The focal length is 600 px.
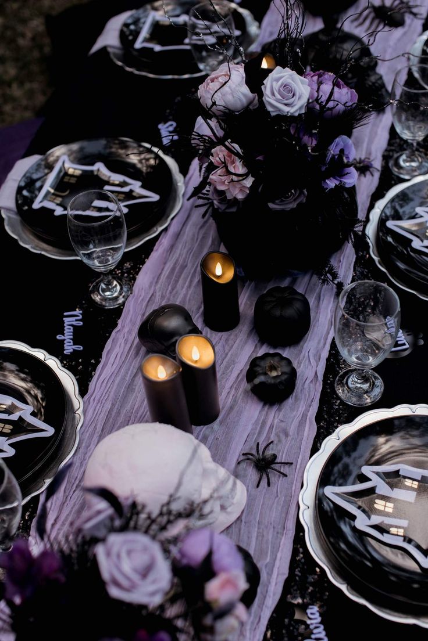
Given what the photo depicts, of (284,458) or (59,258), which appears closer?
(284,458)

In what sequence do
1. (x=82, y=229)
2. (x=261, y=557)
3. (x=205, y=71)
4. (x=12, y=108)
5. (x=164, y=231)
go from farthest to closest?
(x=12, y=108) → (x=205, y=71) → (x=164, y=231) → (x=82, y=229) → (x=261, y=557)

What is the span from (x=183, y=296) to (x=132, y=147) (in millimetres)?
521

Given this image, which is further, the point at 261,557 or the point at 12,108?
the point at 12,108

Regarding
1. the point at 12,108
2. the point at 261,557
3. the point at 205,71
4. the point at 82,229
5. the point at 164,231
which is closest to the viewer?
the point at 261,557

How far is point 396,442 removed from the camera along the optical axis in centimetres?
109

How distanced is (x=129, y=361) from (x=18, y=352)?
236mm

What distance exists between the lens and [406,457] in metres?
1.08

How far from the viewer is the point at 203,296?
1296 millimetres

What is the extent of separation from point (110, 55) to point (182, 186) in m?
0.72

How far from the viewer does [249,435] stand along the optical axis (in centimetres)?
119

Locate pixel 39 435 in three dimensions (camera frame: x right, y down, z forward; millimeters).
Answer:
(-334, 220, 1157)

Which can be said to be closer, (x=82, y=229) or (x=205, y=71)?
(x=82, y=229)

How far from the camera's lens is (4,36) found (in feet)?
14.1

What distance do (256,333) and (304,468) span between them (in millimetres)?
331

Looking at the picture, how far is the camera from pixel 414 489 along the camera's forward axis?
3.42ft

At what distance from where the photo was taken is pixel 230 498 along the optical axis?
1075 mm

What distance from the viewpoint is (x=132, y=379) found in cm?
130

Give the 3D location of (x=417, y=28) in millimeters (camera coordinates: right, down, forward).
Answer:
(692, -994, 2049)

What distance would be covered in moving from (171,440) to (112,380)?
345 mm

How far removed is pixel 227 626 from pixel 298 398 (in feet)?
2.02

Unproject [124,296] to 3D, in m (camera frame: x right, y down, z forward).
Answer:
(-0.21, -0.06, 1.45)

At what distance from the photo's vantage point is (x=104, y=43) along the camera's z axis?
2029 mm
